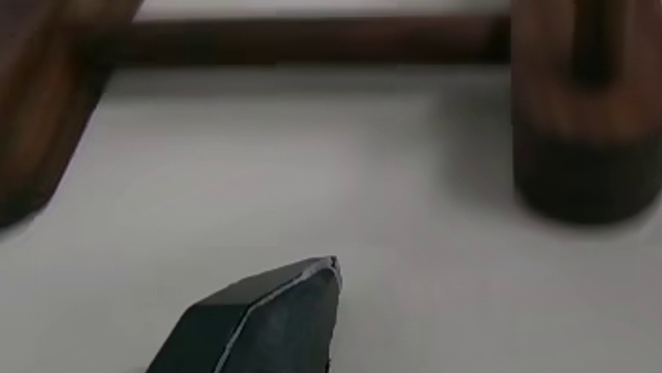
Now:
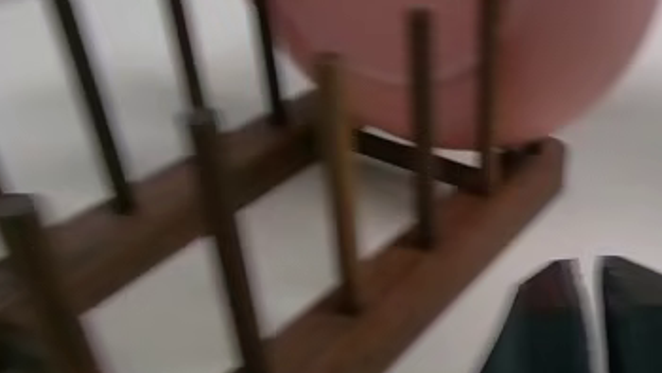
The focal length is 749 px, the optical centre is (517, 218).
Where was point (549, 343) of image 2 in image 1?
on the gripper
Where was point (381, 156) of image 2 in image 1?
out of view
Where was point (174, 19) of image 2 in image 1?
out of view
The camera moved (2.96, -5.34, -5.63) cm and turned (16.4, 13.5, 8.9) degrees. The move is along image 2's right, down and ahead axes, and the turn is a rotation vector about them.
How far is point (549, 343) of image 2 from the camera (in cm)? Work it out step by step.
Same point in image 1: it moves with the camera, so can't triangulate
Depth ≈ 7.7 cm
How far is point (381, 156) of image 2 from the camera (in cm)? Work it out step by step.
Same point in image 1: out of view, so can't triangulate
Depth ≈ 30.5 cm
